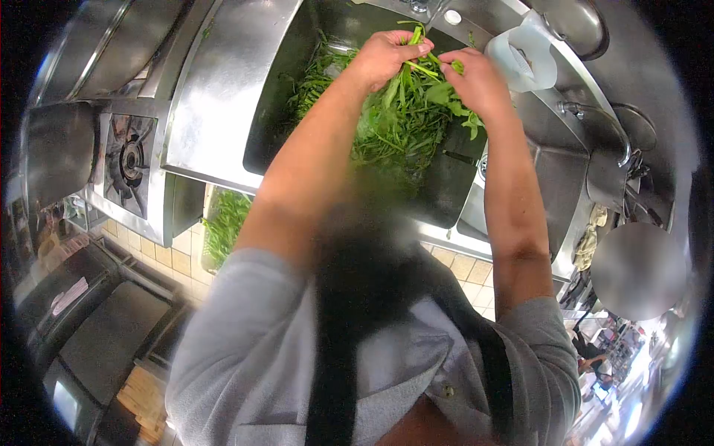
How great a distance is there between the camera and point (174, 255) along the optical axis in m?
1.299

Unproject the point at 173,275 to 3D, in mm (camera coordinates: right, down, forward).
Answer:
(-1491, 416, 1382)

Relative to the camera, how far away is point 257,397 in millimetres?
108

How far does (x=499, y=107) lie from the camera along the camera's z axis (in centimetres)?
23.3

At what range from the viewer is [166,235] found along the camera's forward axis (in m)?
0.497

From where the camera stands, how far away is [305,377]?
0.130 metres

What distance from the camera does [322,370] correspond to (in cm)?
14.5

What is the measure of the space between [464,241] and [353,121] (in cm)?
40.6

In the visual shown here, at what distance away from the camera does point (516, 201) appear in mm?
251

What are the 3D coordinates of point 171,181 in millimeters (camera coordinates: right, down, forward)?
(-504, -115, 461)

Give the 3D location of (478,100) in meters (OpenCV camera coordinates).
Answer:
(0.165, -0.168, 0.245)

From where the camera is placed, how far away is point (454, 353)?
16.6 centimetres

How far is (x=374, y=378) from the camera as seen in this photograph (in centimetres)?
14.5
